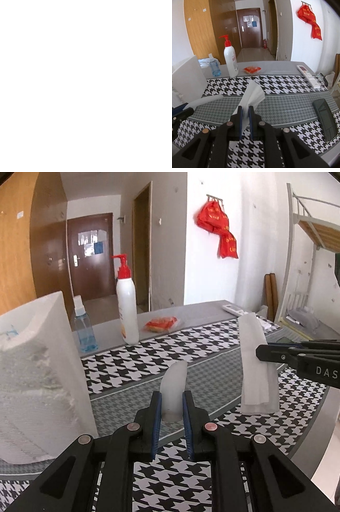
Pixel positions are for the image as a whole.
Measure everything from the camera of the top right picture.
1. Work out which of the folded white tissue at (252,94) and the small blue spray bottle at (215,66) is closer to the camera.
the folded white tissue
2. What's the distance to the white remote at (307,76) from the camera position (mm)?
about 292 millimeters
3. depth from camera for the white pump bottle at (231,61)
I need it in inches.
about 12.7 inches
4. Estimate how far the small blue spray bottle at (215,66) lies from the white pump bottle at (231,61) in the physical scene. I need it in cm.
about 11.1 centimeters
